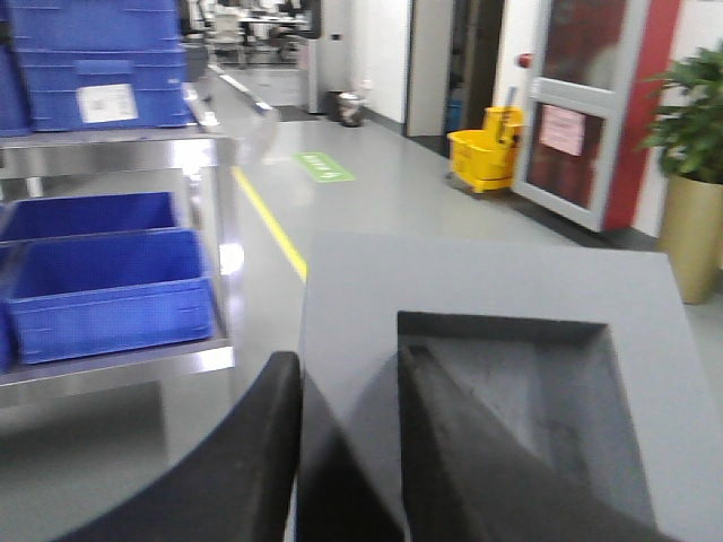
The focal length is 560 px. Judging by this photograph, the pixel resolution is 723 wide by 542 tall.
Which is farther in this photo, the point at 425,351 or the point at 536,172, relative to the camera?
the point at 536,172

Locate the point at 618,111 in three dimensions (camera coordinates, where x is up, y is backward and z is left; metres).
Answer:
(0.649, -2.670, -1.277)

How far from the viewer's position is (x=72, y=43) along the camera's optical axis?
106.7 centimetres

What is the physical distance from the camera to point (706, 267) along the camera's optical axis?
2.355m

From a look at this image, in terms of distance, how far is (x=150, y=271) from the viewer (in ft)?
5.122

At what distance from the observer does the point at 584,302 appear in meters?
0.136

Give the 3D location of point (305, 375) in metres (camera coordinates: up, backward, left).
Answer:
(-0.027, -0.117, 0.009)

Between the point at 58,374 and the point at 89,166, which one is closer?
the point at 89,166

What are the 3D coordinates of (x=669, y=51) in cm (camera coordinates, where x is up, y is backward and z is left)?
(92.2, -263.5, -149.8)

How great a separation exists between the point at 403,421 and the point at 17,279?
54.92 inches

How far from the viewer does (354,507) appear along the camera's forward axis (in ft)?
0.343

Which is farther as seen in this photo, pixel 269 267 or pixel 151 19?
pixel 269 267

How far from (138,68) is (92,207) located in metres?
0.747

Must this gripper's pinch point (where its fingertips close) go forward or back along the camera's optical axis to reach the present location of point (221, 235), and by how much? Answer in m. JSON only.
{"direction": "forward", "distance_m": 1.078}

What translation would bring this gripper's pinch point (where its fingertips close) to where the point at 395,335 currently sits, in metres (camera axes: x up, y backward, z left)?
(0.010, -0.005, -0.010)

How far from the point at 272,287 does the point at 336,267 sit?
7.667 feet

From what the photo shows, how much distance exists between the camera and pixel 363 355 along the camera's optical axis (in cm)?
12.1

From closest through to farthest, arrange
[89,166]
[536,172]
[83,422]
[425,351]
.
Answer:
[425,351] < [89,166] < [83,422] < [536,172]

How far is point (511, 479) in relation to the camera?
0.236 feet

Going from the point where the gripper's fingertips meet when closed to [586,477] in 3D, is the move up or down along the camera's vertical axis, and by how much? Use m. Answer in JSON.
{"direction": "down", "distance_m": 0.022}

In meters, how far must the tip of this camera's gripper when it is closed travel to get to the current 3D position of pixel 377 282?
0.025

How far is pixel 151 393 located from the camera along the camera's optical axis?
1778mm

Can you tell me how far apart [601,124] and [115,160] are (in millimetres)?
2445

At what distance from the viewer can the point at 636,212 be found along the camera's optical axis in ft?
9.522

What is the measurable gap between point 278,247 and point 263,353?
3.009ft

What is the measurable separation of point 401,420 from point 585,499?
50mm

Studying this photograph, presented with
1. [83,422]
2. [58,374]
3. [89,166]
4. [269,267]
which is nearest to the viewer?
[89,166]
